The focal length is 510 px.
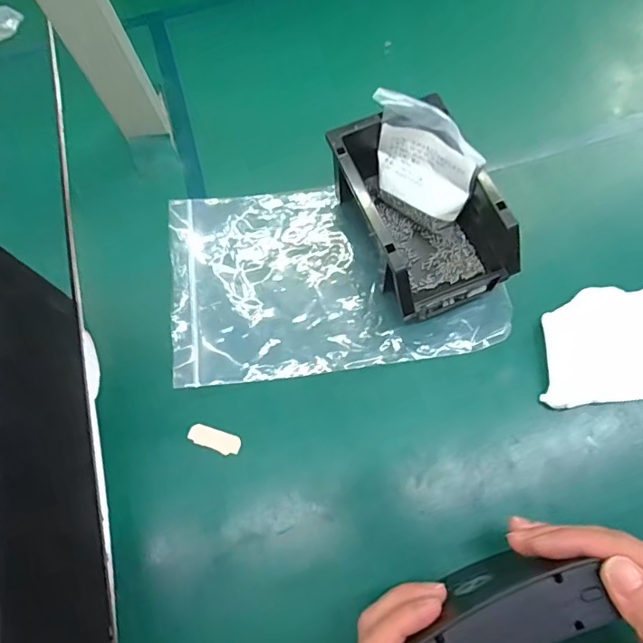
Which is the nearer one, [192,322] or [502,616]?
[502,616]

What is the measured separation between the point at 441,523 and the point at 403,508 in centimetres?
2.9

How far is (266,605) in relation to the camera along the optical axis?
36.2 centimetres

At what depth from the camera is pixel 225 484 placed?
38.8 cm

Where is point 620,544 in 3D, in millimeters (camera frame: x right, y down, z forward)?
(155, 116, 262)

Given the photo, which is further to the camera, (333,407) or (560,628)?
(333,407)

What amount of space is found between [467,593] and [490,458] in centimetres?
11.4

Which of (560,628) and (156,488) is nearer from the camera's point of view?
(560,628)

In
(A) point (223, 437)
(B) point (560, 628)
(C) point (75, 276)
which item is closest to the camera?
(B) point (560, 628)

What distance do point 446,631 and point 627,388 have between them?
0.24m

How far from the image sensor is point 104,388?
41.3 cm

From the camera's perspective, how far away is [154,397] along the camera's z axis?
0.40 m

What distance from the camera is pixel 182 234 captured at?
1.458 ft

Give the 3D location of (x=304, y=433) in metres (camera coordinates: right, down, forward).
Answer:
(-0.013, 0.088, 0.395)

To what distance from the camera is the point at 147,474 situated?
1.279ft

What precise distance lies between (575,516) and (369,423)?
0.531 ft

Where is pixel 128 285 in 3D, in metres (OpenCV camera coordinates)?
(-0.171, -0.032, 0.447)

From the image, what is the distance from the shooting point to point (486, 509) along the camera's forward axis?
0.37 m

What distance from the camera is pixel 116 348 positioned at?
1.389 ft

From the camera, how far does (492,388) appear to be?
398mm

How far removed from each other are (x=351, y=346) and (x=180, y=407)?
0.480 feet

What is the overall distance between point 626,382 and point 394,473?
192 millimetres

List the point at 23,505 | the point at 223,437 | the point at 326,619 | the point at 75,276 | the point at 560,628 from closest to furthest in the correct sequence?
the point at 560,628 → the point at 23,505 → the point at 326,619 → the point at 223,437 → the point at 75,276
